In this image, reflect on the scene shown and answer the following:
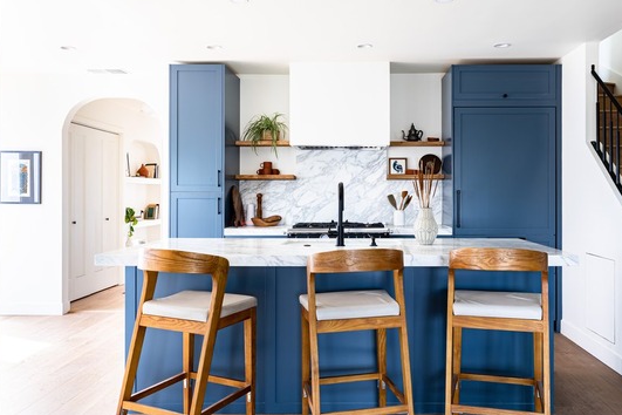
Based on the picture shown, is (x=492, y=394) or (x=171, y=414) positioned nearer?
(x=171, y=414)

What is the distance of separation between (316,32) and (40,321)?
3813 millimetres

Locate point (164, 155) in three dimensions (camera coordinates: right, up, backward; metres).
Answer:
(-1.40, 0.50, -4.99)

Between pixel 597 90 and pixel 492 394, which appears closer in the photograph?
pixel 492 394

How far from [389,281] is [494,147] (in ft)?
8.04

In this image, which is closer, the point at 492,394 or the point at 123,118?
the point at 492,394

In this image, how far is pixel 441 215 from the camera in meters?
5.28

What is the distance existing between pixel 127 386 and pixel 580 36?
4036 mm

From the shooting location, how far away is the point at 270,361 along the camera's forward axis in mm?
2881

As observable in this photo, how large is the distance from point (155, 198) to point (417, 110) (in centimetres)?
470

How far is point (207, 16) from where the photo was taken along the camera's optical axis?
363 cm

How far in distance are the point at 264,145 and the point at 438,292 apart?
2952 mm

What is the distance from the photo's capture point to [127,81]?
5362 millimetres

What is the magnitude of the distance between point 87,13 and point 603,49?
5.21 m

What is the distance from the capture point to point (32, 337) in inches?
180

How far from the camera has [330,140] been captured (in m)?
4.92

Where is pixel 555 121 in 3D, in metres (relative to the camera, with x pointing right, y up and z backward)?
(2.25, 0.79, -4.64)

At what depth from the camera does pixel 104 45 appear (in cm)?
435

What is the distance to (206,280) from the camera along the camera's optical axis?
2.88 m

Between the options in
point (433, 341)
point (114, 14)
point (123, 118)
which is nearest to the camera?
point (433, 341)

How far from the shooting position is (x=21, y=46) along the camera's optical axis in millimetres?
4418

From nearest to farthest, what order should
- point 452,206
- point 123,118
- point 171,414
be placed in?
point 171,414 → point 452,206 → point 123,118

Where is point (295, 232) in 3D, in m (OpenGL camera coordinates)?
(-0.13, -0.23, -4.68)
